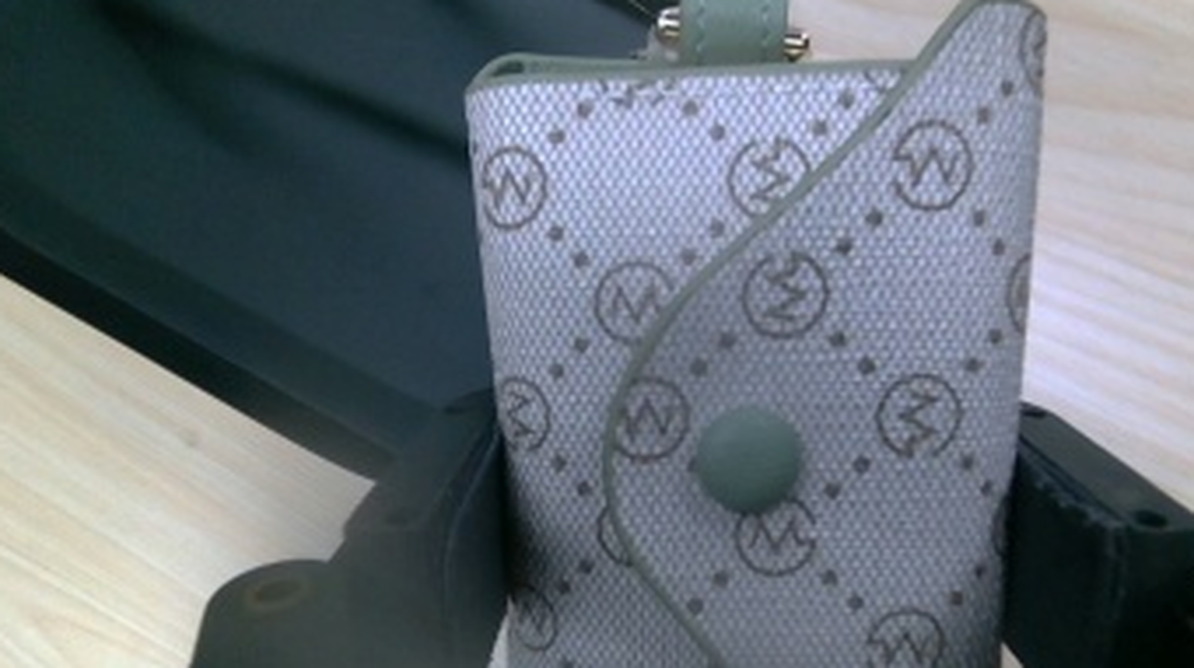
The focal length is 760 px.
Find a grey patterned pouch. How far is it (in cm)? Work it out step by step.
Position in the image: (751, 431)
Opposite edges: (498, 403), (1017, 403)
Size in pixels = 1017 - 498 = 519 px
Actual size ≈ 5.4 cm
Distance from the camera = focal length × actual size / size in pixels = 760 × 5.4 / 519 = 7.9 cm
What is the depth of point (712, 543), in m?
0.08
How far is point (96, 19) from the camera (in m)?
0.24
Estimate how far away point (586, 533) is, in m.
0.08
